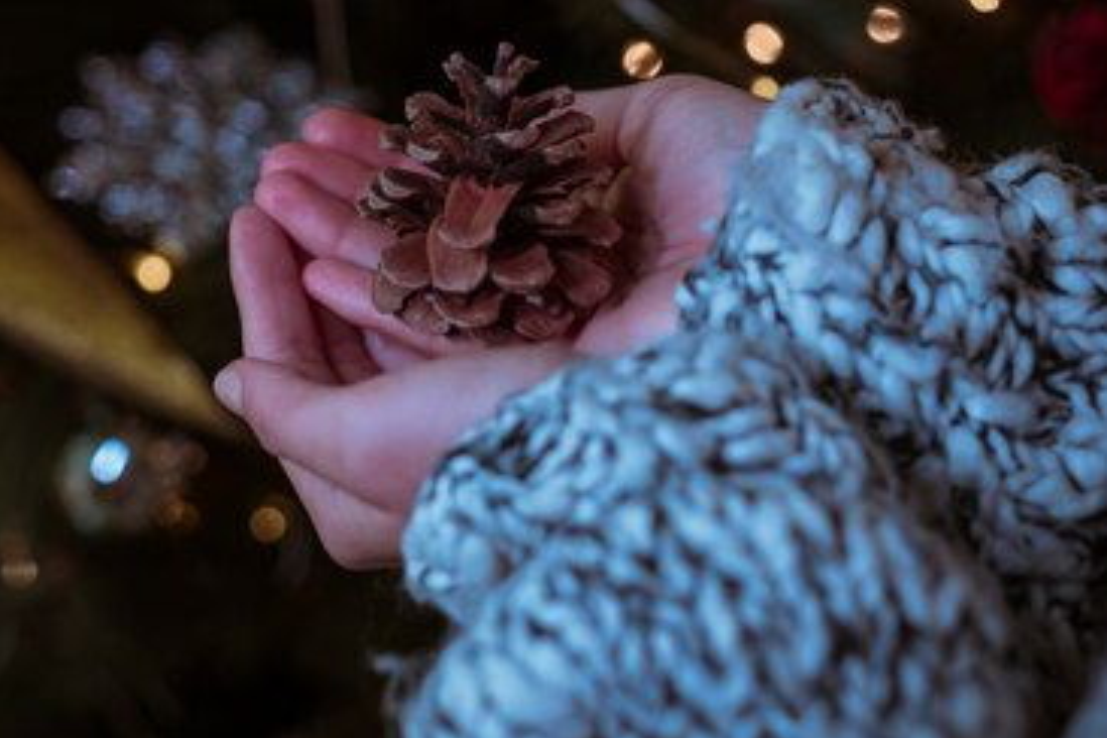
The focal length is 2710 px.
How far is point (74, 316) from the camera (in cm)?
91.7
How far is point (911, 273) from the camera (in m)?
0.623
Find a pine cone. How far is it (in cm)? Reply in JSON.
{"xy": [494, 210], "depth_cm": 69.0}
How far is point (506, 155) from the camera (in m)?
0.706
